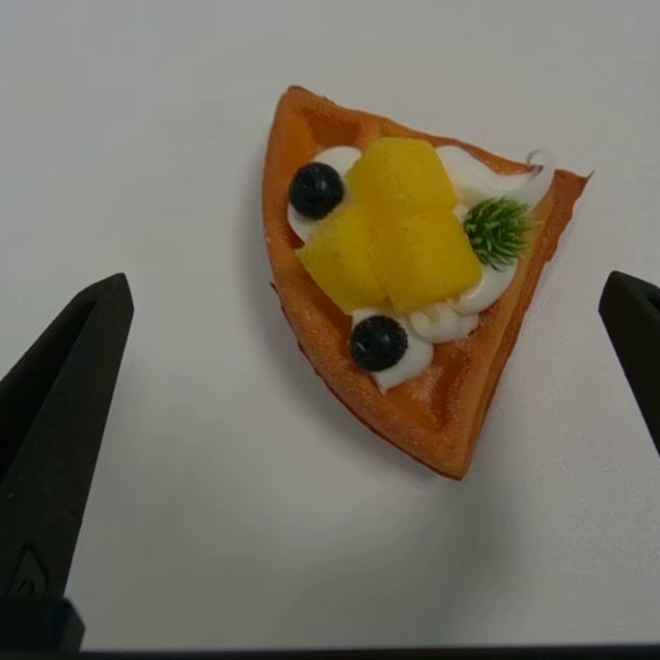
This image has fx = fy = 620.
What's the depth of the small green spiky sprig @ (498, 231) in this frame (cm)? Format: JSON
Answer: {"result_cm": 14.6}
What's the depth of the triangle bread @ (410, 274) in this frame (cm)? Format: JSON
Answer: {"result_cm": 13.9}
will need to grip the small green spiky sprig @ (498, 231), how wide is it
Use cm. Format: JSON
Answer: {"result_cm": 1.6}
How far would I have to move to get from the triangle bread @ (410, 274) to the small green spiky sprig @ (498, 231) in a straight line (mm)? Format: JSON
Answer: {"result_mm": 25}
